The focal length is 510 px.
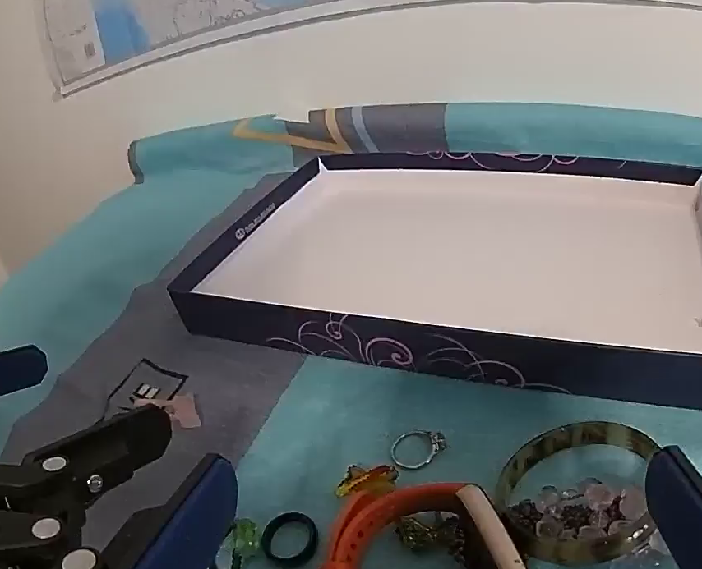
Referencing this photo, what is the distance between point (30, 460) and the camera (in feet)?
0.35

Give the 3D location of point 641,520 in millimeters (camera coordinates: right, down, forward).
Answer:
(87, 73, 122)

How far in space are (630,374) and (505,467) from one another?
62 mm

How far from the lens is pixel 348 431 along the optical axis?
0.21 metres

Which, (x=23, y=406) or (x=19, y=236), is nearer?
(x=23, y=406)

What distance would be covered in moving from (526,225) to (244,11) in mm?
370

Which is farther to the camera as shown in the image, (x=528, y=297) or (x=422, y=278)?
(x=422, y=278)

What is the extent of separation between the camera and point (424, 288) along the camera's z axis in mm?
276

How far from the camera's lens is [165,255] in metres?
0.39

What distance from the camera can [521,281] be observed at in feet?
0.85

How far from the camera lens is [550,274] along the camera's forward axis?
0.26m

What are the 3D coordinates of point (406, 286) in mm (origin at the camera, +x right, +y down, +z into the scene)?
(31, 1, 280)

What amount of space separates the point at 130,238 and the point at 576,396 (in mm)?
408

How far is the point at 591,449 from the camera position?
16.8cm

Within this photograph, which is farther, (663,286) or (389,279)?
(389,279)

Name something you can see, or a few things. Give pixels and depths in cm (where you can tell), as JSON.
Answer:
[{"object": "shallow dark blue box", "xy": [461, 353], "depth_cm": 20.5}, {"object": "green ring", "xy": [242, 549]}, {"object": "dark teal ring", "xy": [290, 538]}, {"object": "bangle", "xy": [568, 437]}, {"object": "silver ring", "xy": [417, 449]}]

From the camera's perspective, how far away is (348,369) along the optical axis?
239mm

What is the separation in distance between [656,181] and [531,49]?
0.512ft
